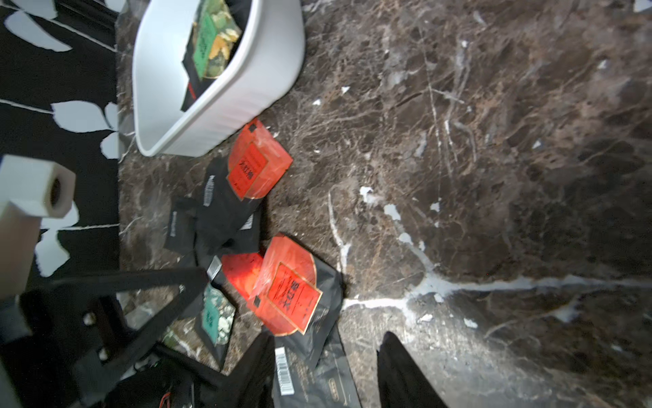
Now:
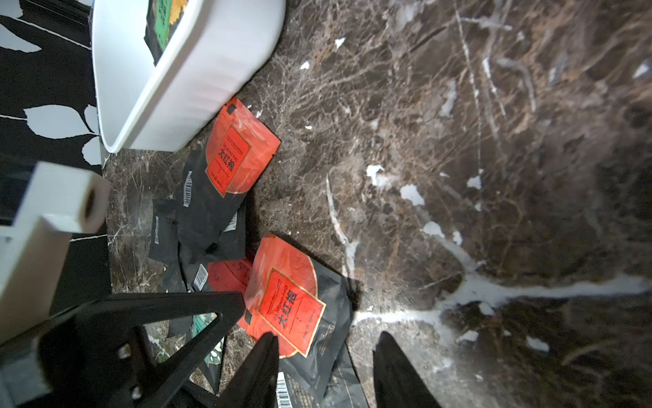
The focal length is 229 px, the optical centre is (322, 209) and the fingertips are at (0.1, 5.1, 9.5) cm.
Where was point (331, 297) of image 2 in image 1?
[326, 287]
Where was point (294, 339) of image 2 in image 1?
[295, 319]
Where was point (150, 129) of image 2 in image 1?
[183, 139]
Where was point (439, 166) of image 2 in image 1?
[412, 193]
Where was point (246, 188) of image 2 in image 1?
[262, 194]
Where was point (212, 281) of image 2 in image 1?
[226, 270]
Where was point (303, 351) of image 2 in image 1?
[302, 329]
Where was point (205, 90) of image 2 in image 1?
[233, 112]
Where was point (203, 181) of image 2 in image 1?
[224, 186]
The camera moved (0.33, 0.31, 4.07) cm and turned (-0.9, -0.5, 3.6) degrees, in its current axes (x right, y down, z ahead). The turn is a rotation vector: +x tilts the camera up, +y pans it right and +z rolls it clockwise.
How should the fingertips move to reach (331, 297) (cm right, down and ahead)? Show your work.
In image 1: (326, 287)
Lens distortion: small, but non-square pixels can throw off triangulation
Estimated depth ≈ 14.8 cm
Right of the camera ≈ 0.6 cm
Down from the camera ≈ 5.3 cm
From the fingertips = (right, down, depth) − fingertips = (0.6, 5.3, 14.8) − (0.1, 5.1, 9.5) = (0.5, 0.2, 5.3) cm
Between the fingers? no
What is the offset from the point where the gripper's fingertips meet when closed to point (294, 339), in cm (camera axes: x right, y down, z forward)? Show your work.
In image 1: (295, 319)
Lens distortion: small
Corrected for the turn = (295, 319) rotated by (0.9, 0.5, -3.6) degrees = (304, 316)
Parallax in y = 316 − 339 = -23 px
Pixels from centre = 316 − 209 = 107 px
Depth = (focal length × move down − pixels from centre × move ahead) ÷ parallax = (229 × 0.31 − 107 × 4.07) ÷ (-23) = (70.99 − 435.49) ÷ (-23) = -364.5 ÷ (-23) = 15.8 cm
Right of the camera ≈ -1.9 cm
Down from the camera ≈ 8.4 cm
From the fingertips = (right, down, depth) − fingertips = (-1.9, 8.4, 15.8) − (0.1, 5.1, 9.5) = (-2.0, 3.3, 6.3) cm
Between the fingers? no
